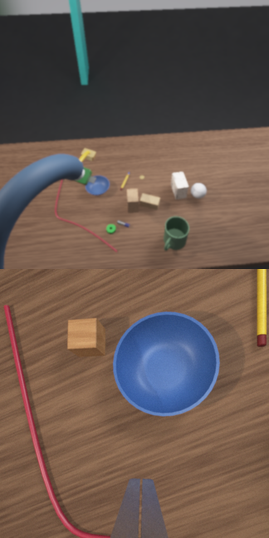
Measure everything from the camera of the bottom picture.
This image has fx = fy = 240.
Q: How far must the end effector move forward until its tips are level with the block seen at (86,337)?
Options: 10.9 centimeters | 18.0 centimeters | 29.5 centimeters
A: 18.0 centimeters
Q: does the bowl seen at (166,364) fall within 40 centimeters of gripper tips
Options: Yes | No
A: Yes
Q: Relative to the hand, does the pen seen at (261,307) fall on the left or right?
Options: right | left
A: right
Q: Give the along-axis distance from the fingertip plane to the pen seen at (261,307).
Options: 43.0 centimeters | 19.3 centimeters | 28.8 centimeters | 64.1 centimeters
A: 19.3 centimeters
